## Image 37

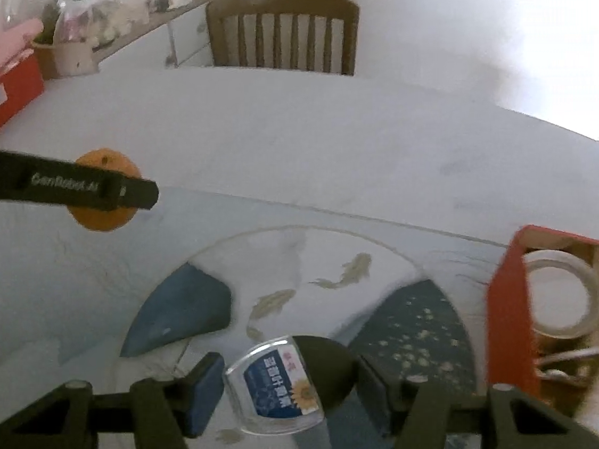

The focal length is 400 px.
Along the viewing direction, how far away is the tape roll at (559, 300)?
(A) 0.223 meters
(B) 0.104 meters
A

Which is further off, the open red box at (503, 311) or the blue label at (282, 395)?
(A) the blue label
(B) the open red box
B

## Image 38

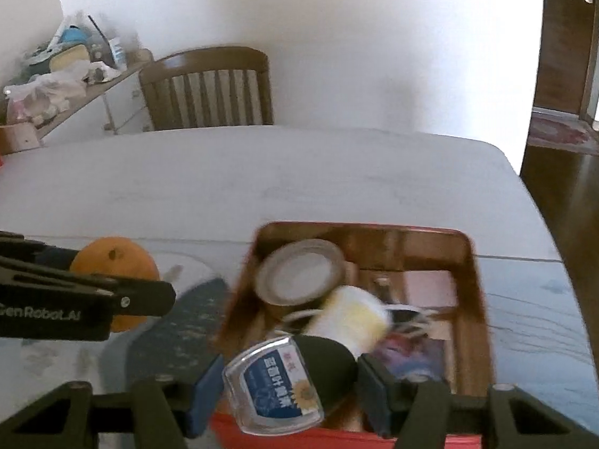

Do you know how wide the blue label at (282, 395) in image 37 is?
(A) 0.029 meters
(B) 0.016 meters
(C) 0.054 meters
B

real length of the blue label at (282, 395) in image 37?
0.023 meters

